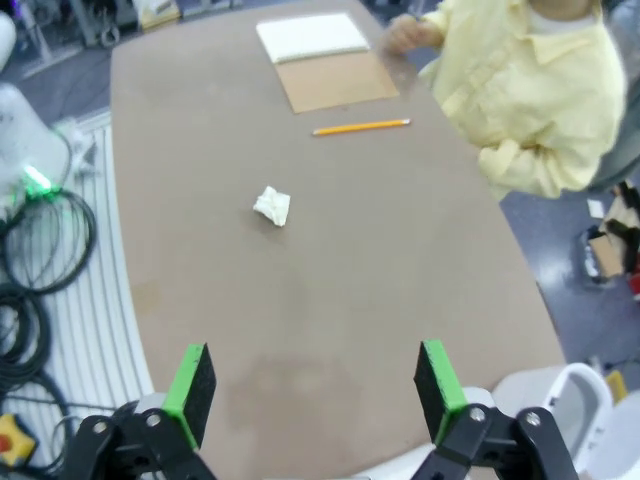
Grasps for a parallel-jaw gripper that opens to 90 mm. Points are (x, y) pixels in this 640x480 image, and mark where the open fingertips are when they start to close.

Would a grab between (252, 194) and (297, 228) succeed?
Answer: Yes

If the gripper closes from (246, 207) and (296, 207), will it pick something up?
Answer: Yes

